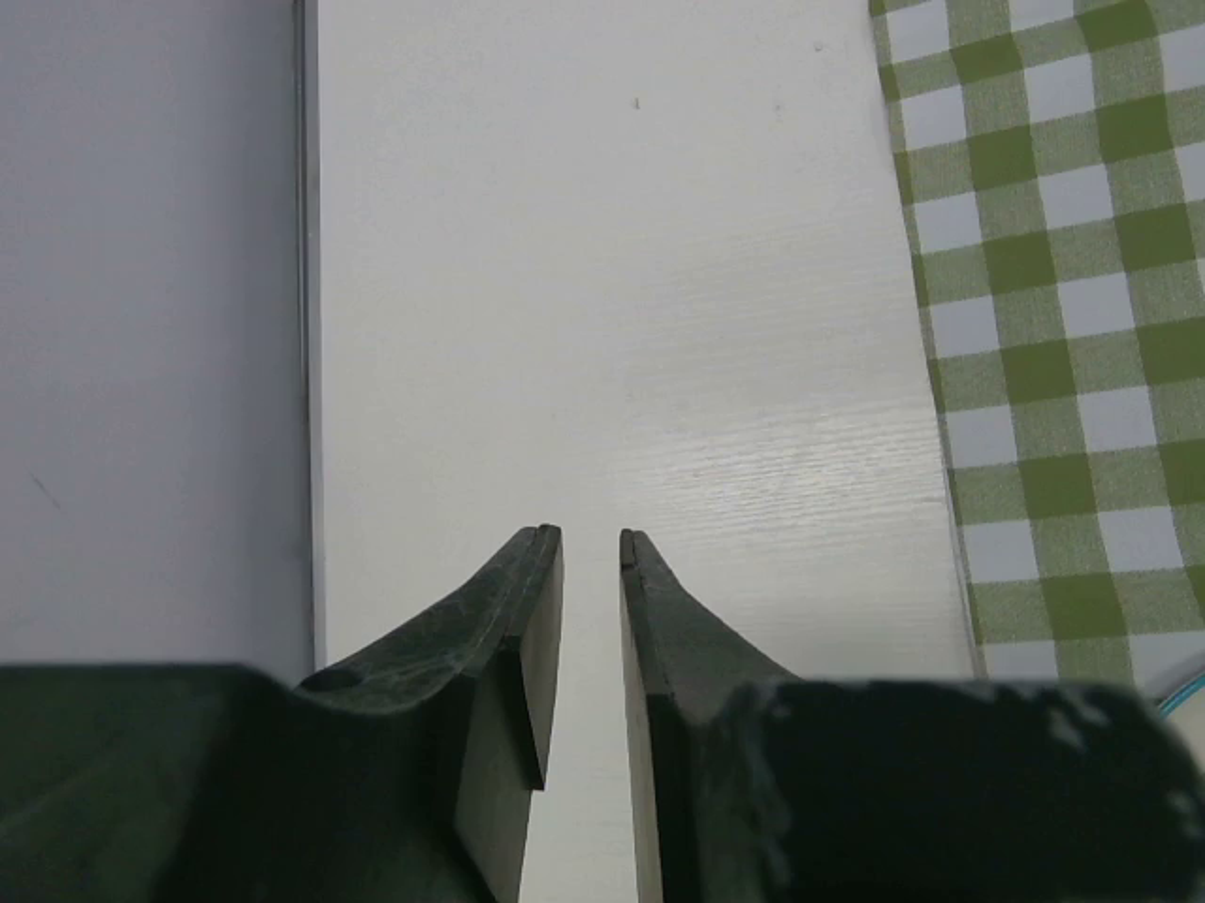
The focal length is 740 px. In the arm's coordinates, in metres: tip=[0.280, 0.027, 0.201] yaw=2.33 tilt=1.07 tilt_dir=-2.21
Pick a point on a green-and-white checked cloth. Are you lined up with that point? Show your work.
Green-and-white checked cloth: pixel (1047, 117)
Spot straight below the gripper: (732, 558)
Offset right in the picture: about 0.140 m
Offset up in the picture: about 0.187 m
Picture right, in the arm's axes = (cos(yaw), sin(yaw)) = (cos(2.33), sin(2.33)) = (-0.688, 0.725)
Picture up, in the arm's axes = (-sin(yaw), cos(yaw)) = (-0.725, -0.688)
Move = offset right * picture right + offset up * picture up = 0.140 * (-0.688, 0.725) + 0.187 * (-0.725, -0.688) = (-0.232, -0.027) m
New position = tip + move = (0.280, 0.027) + (-0.232, -0.027) = (0.048, 0.000) m
Distance to move = sqrt((-0.232)^2 + (-0.027)^2) = 0.234 m
Lined up (within 0.02 m)? 0.234 >= 0.02, so no
